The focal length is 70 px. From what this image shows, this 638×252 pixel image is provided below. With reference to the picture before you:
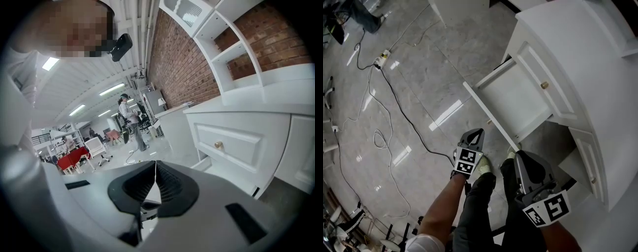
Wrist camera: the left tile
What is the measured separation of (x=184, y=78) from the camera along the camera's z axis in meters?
1.14

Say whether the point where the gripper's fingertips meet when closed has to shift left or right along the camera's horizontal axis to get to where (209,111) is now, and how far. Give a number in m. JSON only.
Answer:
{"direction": "right", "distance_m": 0.180}

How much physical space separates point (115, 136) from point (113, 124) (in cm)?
73.6

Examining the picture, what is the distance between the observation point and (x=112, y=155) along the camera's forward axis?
239.9 centimetres

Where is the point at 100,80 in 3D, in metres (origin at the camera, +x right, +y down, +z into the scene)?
(-2.311, -1.794, 2.277)

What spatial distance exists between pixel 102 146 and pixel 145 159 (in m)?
1.47

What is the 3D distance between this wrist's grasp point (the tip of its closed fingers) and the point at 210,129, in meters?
0.26

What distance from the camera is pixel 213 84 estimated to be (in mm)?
692

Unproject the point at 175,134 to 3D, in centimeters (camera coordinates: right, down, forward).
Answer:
(26.5, 14.2, 109.5)

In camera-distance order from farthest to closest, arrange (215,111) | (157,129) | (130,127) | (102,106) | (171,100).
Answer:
(102,106), (157,129), (171,100), (130,127), (215,111)

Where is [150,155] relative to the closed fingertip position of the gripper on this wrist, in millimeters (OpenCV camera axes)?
(-144, 603, 1444)

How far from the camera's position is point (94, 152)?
5.617ft

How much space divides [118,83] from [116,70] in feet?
2.56

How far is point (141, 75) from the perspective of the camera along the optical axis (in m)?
2.82

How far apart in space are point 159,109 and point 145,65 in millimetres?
1775

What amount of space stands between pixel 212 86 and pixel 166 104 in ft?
6.10

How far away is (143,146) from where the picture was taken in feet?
6.17

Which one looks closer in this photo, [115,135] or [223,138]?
[223,138]

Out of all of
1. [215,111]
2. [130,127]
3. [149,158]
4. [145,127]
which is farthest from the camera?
[145,127]

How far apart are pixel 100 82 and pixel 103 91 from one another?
0.43 metres

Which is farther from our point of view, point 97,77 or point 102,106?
point 102,106

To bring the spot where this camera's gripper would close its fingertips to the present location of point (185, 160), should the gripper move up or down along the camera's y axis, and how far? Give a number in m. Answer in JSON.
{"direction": "down", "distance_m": 0.476}

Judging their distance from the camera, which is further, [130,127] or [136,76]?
[136,76]

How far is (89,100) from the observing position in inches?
115.49

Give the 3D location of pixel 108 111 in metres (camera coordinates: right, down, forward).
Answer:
(-2.906, -0.808, 3.895)

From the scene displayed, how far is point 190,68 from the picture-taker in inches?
34.76

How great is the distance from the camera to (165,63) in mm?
1382
